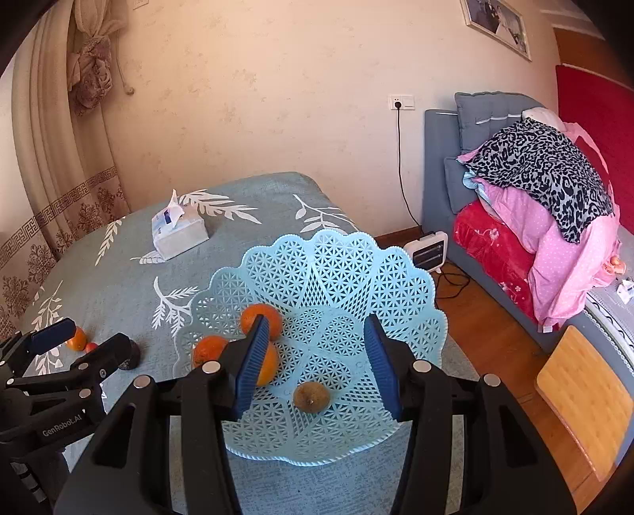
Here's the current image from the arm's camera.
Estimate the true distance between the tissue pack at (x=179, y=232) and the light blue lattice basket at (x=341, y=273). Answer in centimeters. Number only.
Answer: 27.7
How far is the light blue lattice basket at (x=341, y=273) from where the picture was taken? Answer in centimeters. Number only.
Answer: 25.0
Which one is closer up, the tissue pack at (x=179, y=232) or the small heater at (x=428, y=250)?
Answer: tissue pack
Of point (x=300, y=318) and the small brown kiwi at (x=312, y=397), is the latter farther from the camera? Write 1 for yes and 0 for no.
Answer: 0
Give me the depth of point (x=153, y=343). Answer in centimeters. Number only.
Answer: 23.0
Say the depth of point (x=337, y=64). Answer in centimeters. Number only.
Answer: 91.2
